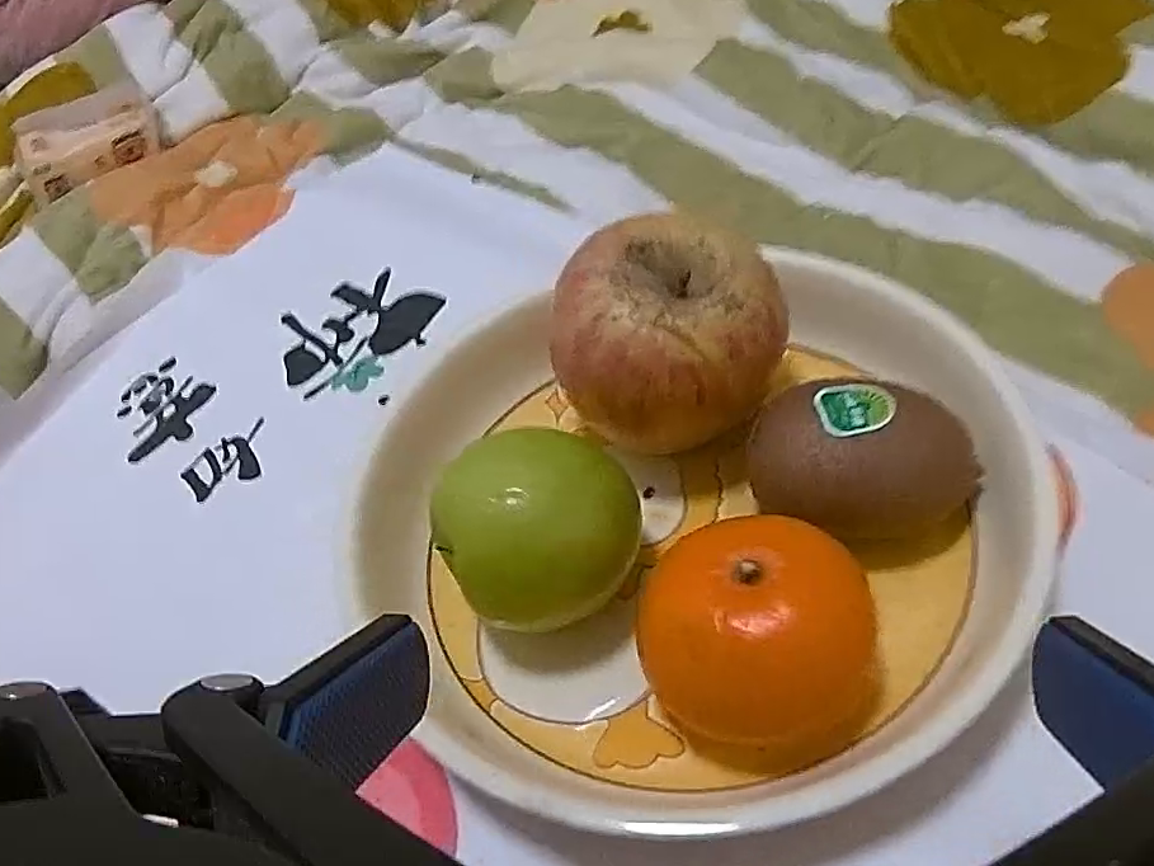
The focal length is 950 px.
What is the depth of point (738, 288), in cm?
26.8
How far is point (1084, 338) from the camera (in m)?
0.567
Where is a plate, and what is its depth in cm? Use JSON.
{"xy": [549, 721], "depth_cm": 23.9}
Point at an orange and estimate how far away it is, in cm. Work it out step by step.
Location: (753, 613)
Endpoints: (636, 635), (876, 628)
Span in the image = √((876 − 636)² + (635 − 628)²) = 240 px
Real span ≈ 5.7 cm
Depth = focal length × real span / span in the image = 950 × 5.7 / 240 = 22.6 cm
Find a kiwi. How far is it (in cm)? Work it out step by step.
Location: (858, 459)
Endpoints: (748, 459), (975, 459)
Span in the image = 975 − 748 = 227 px
Real span ≈ 6.3 cm
Depth = focal length × real span / span in the image = 950 × 6.3 / 227 = 26.4 cm
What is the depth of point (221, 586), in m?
0.282
